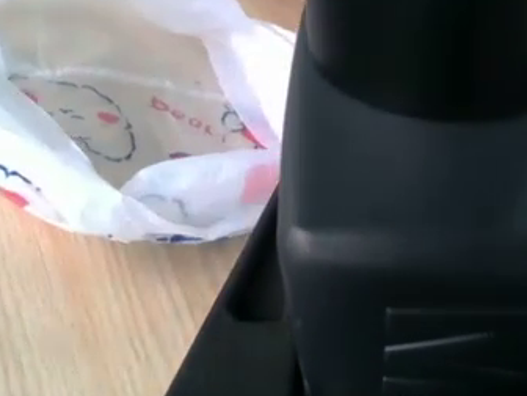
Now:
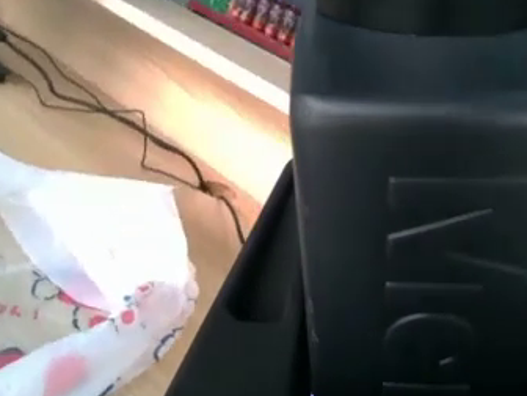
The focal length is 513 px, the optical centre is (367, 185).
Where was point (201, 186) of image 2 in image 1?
hidden
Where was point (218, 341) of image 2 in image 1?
on the gripper
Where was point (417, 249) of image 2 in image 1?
on the gripper
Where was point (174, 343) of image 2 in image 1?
hidden
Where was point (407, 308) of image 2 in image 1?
on the gripper
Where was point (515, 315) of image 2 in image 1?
on the gripper
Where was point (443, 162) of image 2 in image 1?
on the gripper
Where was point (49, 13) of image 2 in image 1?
out of view
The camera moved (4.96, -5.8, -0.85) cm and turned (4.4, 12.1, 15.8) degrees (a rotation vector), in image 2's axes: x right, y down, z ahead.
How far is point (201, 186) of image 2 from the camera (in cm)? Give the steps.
In image 1: hidden, so can't triangulate
Estimated depth ≈ 63.1 cm
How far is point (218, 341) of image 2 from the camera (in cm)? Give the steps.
In image 1: it moves with the camera, so can't triangulate
Estimated depth ≈ 7.4 cm
